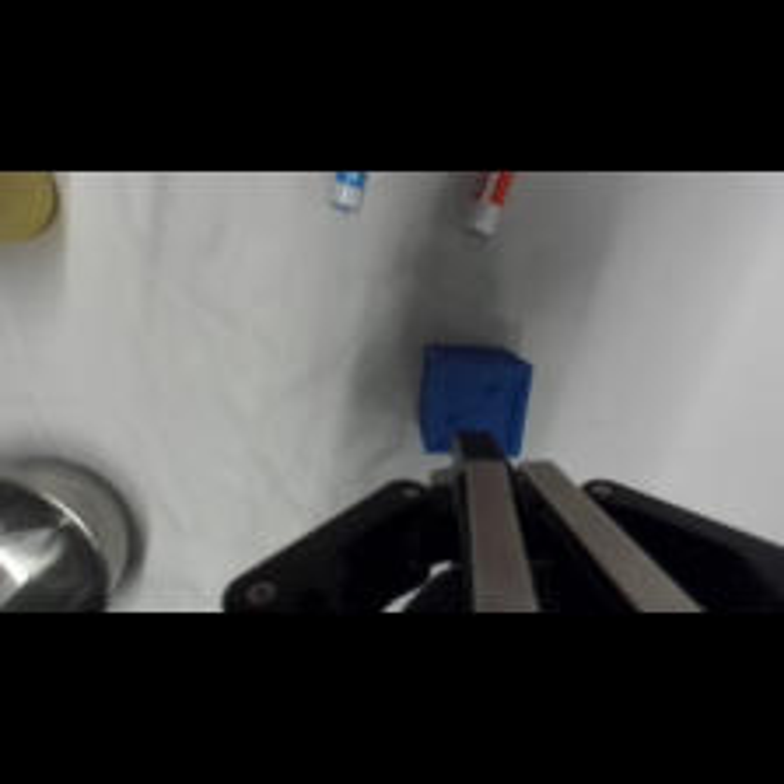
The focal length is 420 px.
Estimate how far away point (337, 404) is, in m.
0.284
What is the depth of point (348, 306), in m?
0.266
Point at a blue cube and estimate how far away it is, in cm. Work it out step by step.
Position in the image: (474, 393)
Endpoints: (422, 398), (527, 404)
Span in the image = √((527 − 422)² + (404 − 398)²) = 105 px
True span ≈ 5.9 cm
Depth = focal length × true span / span in the image = 420 × 5.9 / 105 = 23.6 cm
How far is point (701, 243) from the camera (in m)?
0.263
